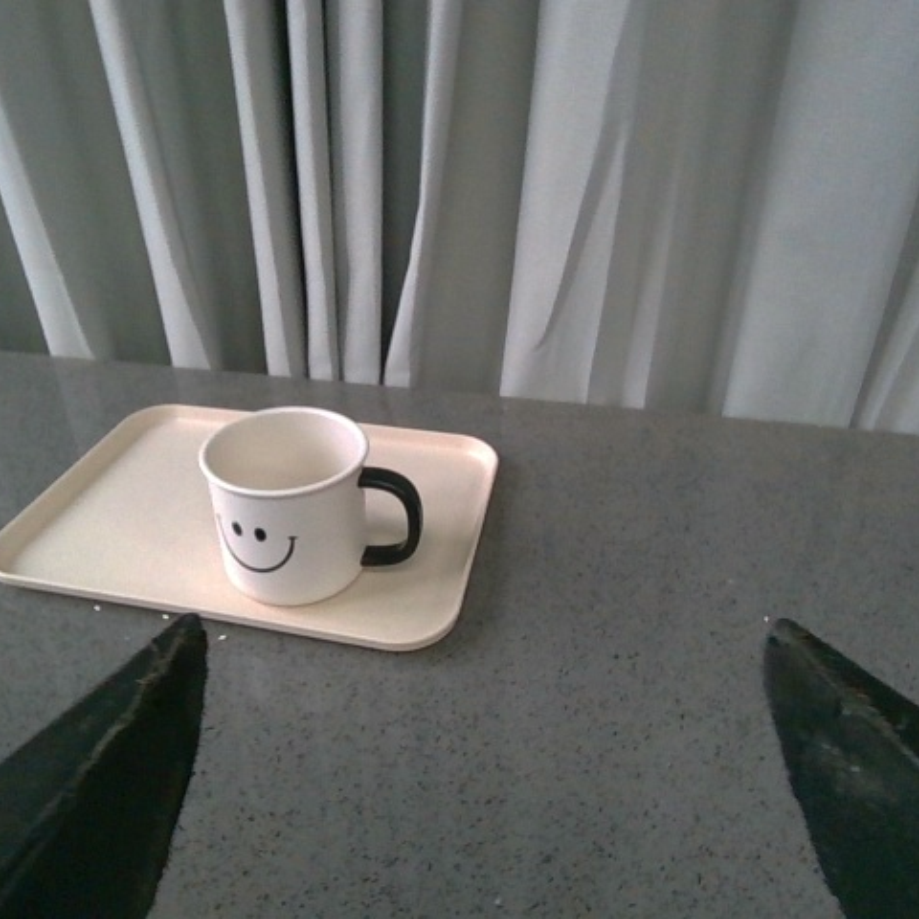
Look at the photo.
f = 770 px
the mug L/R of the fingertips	left
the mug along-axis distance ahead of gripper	25 centimetres
